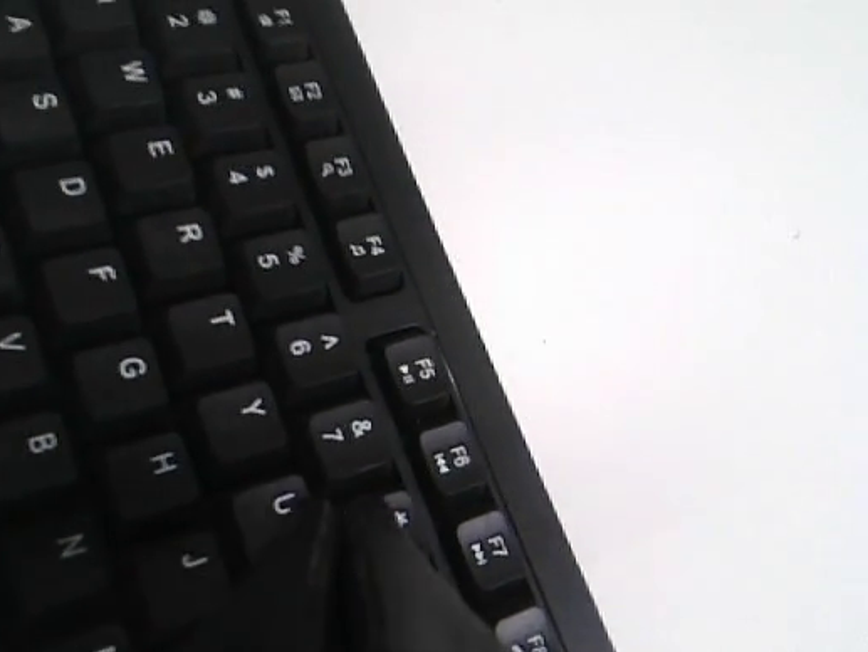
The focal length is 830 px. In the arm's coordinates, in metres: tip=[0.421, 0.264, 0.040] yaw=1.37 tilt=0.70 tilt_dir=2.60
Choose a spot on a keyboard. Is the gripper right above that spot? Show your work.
Keyboard: pixel (131, 303)
Going straight down, the gripper lands at: (285, 605)
Error right in the picture ≈ -0.032 m
Error up in the picture ≈ 0.056 m
Picture right, in the arm's axes = (cos(yaw), sin(yaw)) = (cos(1.37), sin(1.37)) = (0.199, 0.980)
Picture up, in the arm's axes = (-sin(yaw), cos(yaw)) = (-0.980, 0.199)
Move = error right * picture right + error up * picture up = -0.032 * (0.199, 0.980) + 0.056 * (-0.980, 0.199) = (-0.061, -0.020) m
Target = tip + move = (0.421, 0.264) + (-0.061, -0.020) = (0.360, 0.244) m
Distance to move = sqrt((-0.061)^2 + (-0.020)^2) = 0.064 m
Lined up (within 0.02 m)? 0.064 >= 0.02, so no
